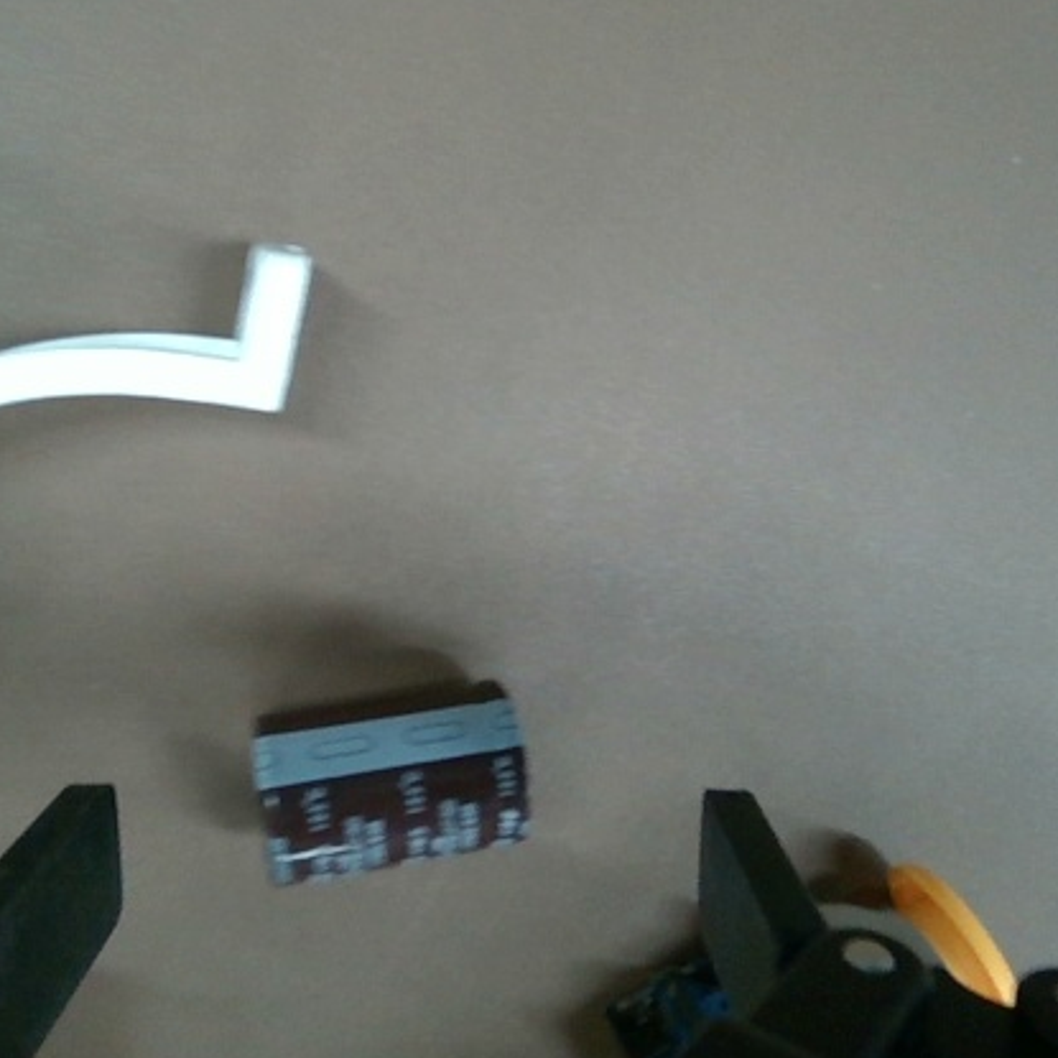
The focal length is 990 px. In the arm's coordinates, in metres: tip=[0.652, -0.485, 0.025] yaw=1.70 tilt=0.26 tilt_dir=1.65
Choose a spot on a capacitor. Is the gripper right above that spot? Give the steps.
Capacitor: at (391, 783)
Going straight down, the gripper lands at: (400, 824)
Gap right in the picture ≈ -0.002 m
Gap up in the picture ≈ 0.007 m
Picture right, in the arm's axes = (cos(yaw), sin(yaw)) = (cos(1.70), sin(1.70)) = (-0.129, 0.992)
Picture up, in the arm's axes = (-sin(yaw), cos(yaw)) = (-0.992, -0.129)
Move = gap right * picture right + gap up * picture up = -0.002 * (-0.129, 0.992) + 0.007 * (-0.992, -0.129) = (-0.007, -0.003) m
New position = tip + move = (0.652, -0.485) + (-0.007, -0.003) = (0.645, -0.488) m
Distance to move = sqrt((-0.007)^2 + (-0.003)^2) = 0.008 m
Lined up (within 0.02 m)? 0.008 < 0.02, so yes
